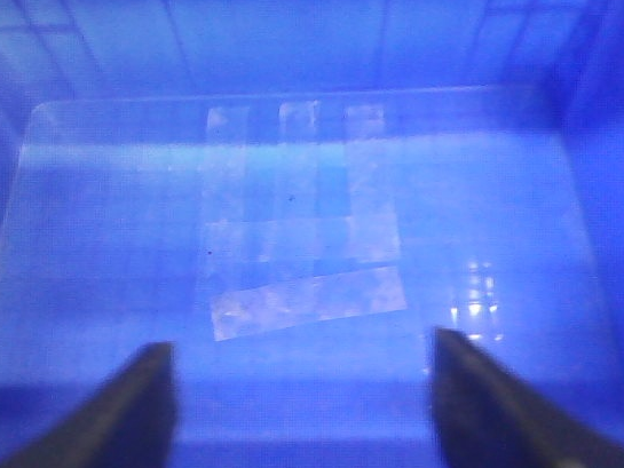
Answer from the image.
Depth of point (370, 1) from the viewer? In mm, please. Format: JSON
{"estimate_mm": 350}

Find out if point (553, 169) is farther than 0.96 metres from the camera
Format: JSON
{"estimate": false}

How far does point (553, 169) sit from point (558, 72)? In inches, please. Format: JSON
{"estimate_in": 2.7}

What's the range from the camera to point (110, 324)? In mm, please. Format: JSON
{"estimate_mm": 365}

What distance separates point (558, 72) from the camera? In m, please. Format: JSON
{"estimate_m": 0.404}

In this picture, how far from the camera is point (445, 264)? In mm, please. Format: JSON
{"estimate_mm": 375}

